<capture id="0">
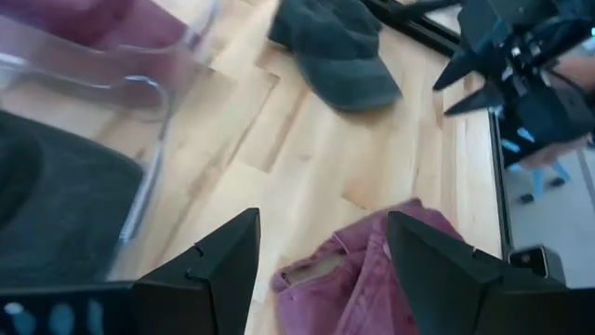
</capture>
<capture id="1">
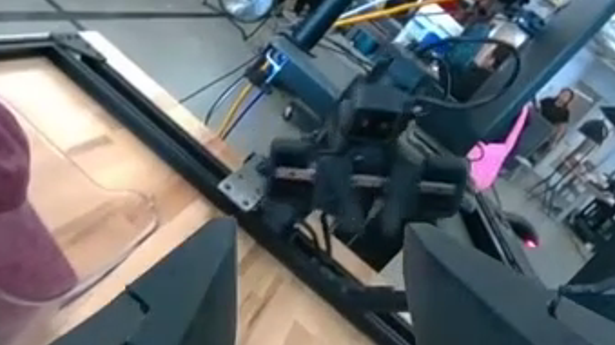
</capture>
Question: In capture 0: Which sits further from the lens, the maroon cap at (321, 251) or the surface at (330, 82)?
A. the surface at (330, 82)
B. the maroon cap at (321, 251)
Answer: A. the surface at (330, 82)

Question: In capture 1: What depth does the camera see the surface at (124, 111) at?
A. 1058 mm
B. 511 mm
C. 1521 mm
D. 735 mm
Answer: D. 735 mm

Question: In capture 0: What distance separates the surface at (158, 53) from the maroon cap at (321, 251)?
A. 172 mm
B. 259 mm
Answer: B. 259 mm

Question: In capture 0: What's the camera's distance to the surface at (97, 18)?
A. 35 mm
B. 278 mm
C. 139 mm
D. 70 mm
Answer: B. 278 mm

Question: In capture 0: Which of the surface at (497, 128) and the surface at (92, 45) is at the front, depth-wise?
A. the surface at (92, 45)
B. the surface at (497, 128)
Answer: A. the surface at (92, 45)

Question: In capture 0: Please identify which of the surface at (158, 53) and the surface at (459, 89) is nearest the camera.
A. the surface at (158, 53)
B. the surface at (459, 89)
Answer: A. the surface at (158, 53)

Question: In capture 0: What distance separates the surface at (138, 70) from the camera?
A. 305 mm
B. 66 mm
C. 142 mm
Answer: A. 305 mm

